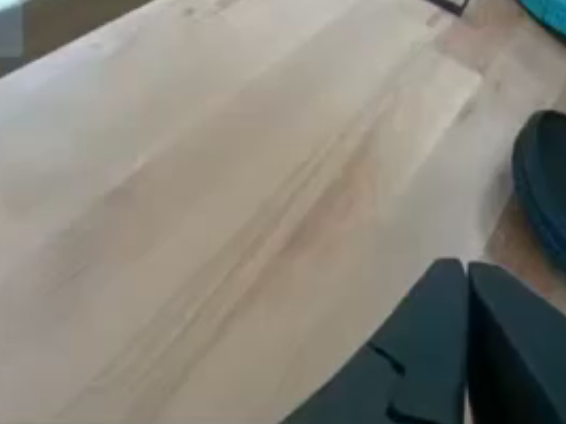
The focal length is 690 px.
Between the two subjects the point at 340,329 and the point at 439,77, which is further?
the point at 439,77

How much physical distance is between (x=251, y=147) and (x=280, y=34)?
0.084 m

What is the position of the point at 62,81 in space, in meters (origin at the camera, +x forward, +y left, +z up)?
(0.297, 0.087, 0.053)

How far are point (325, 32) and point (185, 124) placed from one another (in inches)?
4.22

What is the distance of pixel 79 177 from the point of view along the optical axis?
26.7cm

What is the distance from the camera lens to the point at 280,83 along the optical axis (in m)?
0.324

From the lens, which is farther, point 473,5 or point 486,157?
point 473,5

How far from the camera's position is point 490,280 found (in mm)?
92

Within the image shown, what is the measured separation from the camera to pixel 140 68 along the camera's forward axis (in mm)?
312

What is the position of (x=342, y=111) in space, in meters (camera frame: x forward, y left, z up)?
(0.321, -0.029, 0.047)

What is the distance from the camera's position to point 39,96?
11.33 inches

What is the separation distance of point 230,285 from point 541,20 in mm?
303

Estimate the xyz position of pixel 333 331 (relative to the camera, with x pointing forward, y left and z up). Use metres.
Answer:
(0.243, -0.019, -0.042)

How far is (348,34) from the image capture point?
365 mm

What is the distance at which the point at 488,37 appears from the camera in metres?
0.400

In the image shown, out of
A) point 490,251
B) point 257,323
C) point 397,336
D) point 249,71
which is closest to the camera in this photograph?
point 397,336

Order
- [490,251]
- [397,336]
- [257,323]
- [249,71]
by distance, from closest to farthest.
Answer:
[397,336] → [257,323] → [490,251] → [249,71]

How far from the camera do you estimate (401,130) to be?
32.1 cm

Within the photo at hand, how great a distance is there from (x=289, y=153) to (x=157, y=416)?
0.407 feet

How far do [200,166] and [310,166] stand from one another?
0.045 m

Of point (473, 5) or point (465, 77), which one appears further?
point (473, 5)

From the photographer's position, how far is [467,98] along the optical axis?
0.351 m

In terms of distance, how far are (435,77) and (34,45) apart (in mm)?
284
